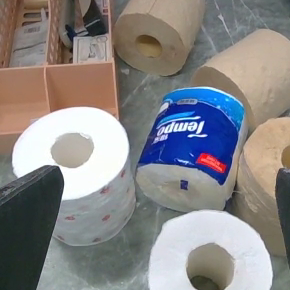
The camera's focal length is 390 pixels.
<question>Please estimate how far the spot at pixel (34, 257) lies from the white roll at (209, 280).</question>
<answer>0.291 metres</answer>
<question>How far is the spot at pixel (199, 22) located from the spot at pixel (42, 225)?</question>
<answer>0.492 metres</answer>
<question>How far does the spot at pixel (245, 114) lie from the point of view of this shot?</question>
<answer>0.441 metres</answer>
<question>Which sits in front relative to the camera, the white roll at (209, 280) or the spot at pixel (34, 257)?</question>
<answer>The spot at pixel (34, 257)</answer>
